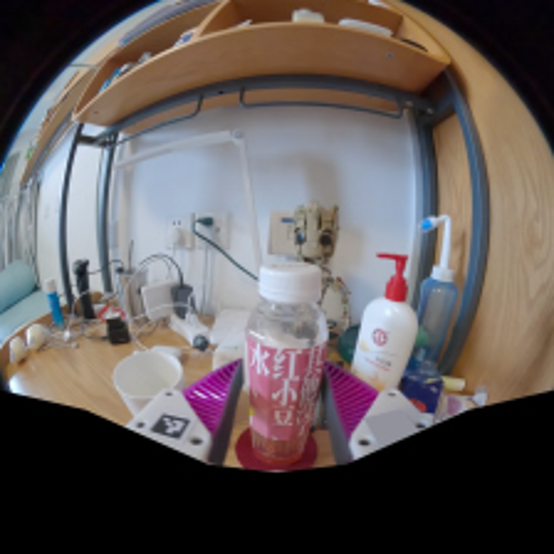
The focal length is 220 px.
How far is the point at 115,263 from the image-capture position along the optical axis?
52.6 cm

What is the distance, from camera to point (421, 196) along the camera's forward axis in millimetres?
354

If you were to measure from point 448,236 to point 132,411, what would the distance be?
0.446m

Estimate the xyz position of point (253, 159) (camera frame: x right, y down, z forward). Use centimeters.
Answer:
(-5.2, -25.1, 41.6)

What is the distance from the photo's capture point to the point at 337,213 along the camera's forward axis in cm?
28.5

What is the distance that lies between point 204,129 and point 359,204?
0.401 meters

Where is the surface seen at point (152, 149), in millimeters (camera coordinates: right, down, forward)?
(-259, -261, 331)

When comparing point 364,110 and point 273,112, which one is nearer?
point 364,110

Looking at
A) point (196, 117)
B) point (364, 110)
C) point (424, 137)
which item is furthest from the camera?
point (196, 117)

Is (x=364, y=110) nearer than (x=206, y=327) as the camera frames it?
Yes

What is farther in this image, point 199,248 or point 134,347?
point 199,248

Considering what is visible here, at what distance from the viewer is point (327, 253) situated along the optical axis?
0.289 m

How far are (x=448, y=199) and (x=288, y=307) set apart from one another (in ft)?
1.316

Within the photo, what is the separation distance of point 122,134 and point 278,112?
17.54 inches

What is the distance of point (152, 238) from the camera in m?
0.490

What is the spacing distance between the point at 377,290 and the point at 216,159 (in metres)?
0.464

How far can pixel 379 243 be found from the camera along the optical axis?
1.379ft

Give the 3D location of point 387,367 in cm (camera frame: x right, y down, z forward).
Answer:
(13.0, 10.8, 21.7)

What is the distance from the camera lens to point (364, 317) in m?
0.247

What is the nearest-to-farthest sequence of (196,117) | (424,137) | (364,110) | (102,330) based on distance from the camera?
(364,110)
(424,137)
(102,330)
(196,117)

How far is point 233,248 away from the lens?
464 millimetres

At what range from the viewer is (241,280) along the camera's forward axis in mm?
478

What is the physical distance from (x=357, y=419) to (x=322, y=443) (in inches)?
6.13
